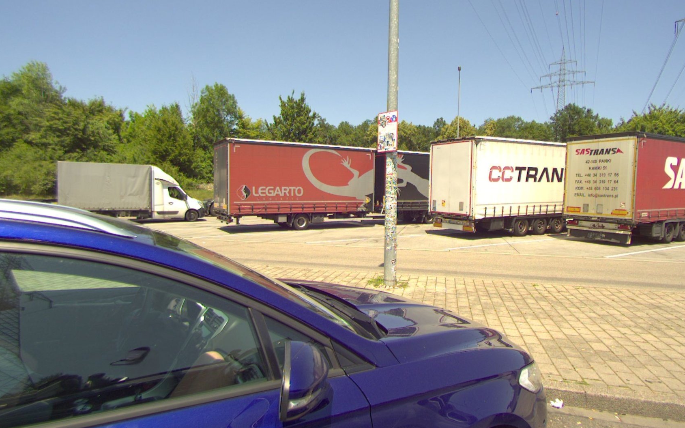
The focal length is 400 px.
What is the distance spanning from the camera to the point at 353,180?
20573 mm

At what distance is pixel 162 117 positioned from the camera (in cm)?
3687

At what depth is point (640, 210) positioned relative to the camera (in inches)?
587

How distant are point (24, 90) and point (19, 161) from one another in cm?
918

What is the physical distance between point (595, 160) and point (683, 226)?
558 centimetres

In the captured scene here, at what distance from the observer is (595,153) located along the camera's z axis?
1533 centimetres

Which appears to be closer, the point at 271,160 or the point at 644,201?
the point at 644,201

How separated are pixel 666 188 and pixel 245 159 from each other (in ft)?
56.2

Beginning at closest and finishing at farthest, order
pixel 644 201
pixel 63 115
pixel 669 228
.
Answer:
1. pixel 644 201
2. pixel 669 228
3. pixel 63 115

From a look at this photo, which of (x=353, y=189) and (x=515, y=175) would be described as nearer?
(x=515, y=175)

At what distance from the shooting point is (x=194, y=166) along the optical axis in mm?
40045

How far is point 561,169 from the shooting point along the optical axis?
634 inches

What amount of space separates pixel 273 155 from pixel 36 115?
38692mm

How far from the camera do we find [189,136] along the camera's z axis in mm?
44081

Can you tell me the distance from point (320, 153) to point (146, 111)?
107ft

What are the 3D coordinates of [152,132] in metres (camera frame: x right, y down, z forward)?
(-17.74, -7.28, 36.93)

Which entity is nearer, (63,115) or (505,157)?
(505,157)

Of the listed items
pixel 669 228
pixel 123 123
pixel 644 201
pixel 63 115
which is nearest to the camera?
pixel 644 201

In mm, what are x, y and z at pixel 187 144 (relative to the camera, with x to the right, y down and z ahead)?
(-14802, -6375, 37815)

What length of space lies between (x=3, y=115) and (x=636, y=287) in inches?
2172

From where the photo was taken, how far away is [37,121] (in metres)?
36.1

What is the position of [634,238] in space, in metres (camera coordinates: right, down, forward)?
(11.67, 0.95, 16.09)

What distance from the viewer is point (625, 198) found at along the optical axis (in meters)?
14.2
